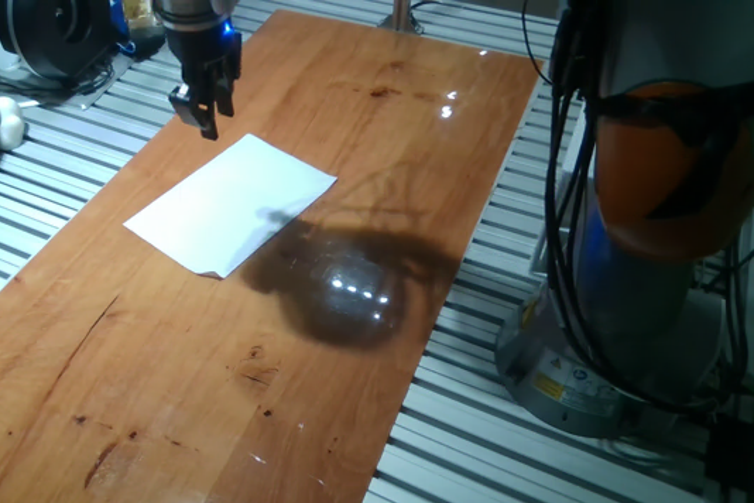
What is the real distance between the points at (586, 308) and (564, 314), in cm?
2.8
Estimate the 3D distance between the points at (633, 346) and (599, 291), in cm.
6.6
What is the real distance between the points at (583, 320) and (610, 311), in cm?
2.8
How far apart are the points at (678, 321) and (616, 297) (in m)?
0.065
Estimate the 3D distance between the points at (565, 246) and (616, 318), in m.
0.092
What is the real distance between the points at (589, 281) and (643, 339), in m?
0.076
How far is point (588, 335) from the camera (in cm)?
67.8
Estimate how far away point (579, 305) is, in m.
0.673
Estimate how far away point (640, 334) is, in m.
0.652
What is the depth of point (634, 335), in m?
0.653
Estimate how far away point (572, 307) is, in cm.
67.9
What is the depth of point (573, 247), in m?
0.689
